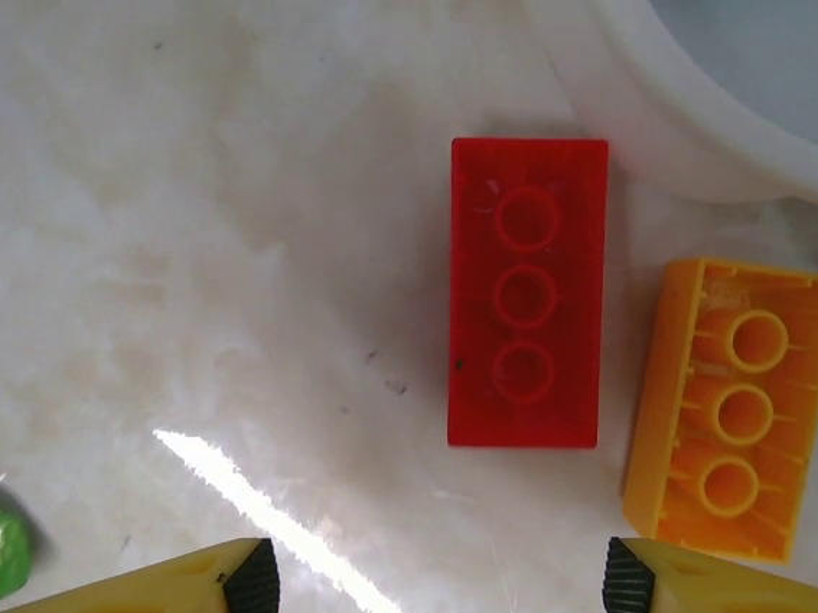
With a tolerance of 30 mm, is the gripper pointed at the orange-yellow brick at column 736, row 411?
No.
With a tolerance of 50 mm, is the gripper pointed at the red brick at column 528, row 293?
Yes.
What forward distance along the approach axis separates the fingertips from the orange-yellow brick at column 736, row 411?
38 mm.
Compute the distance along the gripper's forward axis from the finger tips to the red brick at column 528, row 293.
44 mm.
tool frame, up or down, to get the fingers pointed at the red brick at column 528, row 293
Up.
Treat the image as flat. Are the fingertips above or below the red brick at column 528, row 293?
Below.
